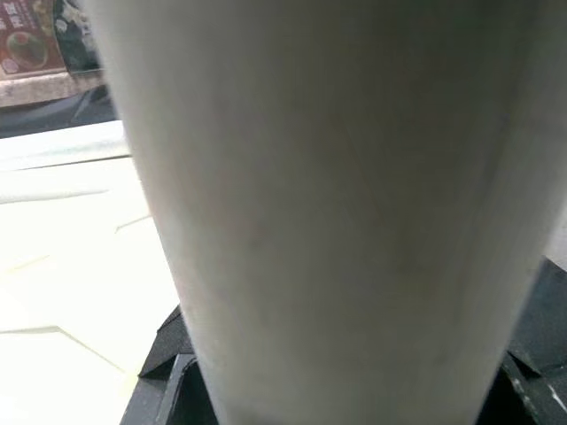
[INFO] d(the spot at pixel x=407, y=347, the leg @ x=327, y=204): 0.027 meters
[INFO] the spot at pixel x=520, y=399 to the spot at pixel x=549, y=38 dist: 0.054 meters
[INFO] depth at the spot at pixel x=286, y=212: 0.046 meters
